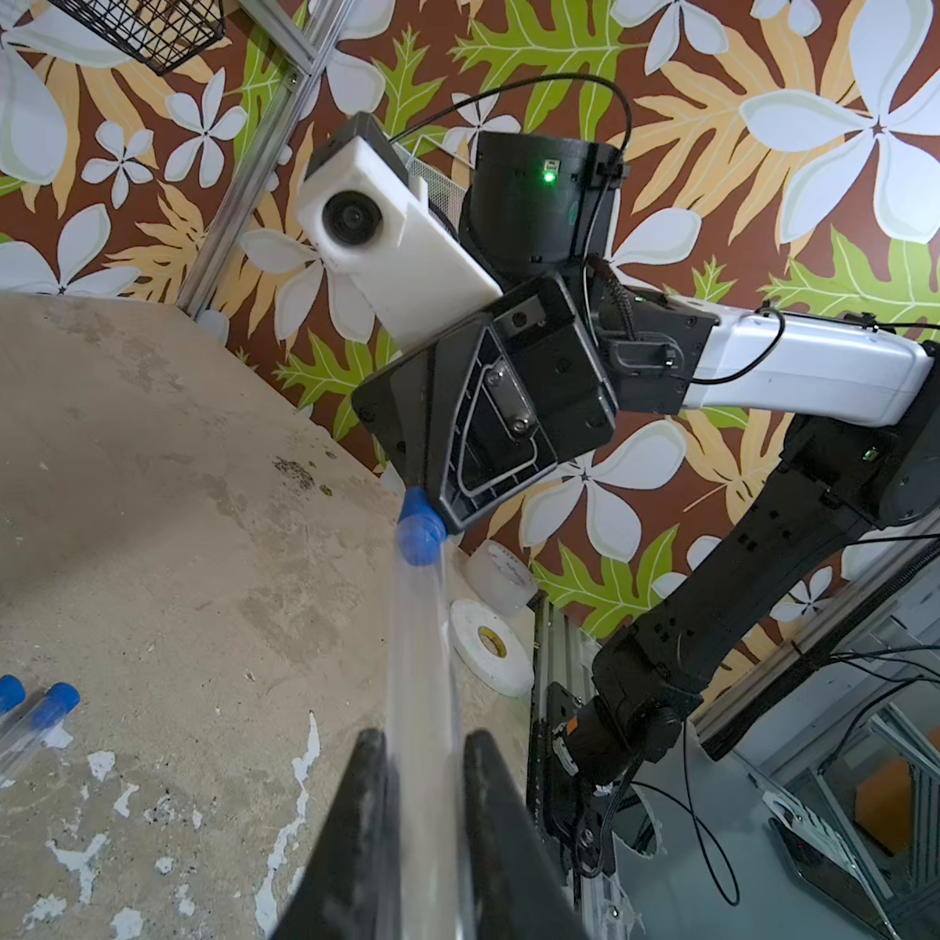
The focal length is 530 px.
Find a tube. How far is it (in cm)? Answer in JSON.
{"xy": [424, 742], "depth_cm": 8.8}
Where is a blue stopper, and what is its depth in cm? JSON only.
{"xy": [1, 696], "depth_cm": 26.6}
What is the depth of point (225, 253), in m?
0.846
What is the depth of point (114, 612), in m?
0.356
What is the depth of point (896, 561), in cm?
70.0
